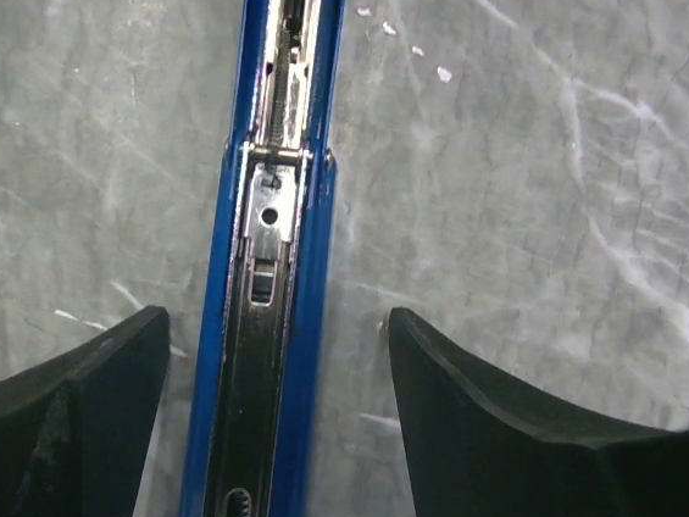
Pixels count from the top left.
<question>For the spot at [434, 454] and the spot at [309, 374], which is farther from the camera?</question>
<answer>The spot at [309, 374].</answer>
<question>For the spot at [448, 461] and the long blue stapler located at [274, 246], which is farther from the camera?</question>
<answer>The long blue stapler located at [274, 246].</answer>
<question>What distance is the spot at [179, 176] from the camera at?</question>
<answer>150 mm.</answer>
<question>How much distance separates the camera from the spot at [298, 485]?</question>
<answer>149 mm.</answer>
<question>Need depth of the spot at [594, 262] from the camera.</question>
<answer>161 mm.</answer>
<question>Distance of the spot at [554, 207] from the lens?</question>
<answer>159 mm.</answer>
